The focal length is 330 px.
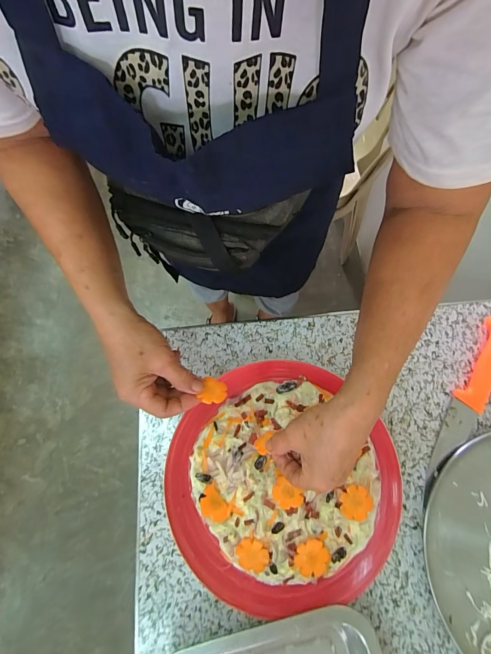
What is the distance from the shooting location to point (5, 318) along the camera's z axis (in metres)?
1.28

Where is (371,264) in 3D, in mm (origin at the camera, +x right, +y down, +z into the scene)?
(122, -60, 319)

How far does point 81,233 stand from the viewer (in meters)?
0.32

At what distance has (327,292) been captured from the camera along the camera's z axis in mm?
1225

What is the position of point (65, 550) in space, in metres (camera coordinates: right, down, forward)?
(-0.538, 0.672, 1.023)

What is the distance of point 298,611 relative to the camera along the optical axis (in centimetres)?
34.1

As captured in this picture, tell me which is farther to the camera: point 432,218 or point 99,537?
point 99,537

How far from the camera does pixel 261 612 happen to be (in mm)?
344

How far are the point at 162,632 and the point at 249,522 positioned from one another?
152 millimetres

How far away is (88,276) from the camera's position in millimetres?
316

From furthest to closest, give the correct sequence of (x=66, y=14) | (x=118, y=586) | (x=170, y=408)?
(x=118, y=586) > (x=170, y=408) > (x=66, y=14)

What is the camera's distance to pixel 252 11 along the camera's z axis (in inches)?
6.28

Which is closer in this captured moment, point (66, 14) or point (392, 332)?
point (66, 14)

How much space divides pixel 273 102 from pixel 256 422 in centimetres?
32.3

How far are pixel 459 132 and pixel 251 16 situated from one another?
139 millimetres

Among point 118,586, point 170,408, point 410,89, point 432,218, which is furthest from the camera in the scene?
point 118,586

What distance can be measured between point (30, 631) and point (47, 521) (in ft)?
0.91

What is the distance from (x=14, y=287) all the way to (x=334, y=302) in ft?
4.03

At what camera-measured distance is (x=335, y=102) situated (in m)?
0.19

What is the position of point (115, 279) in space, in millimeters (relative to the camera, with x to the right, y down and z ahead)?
(-129, -47, 333)

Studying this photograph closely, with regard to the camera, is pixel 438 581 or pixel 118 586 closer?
pixel 438 581

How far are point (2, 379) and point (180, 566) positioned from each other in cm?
114.6

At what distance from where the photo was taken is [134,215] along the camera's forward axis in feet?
1.31
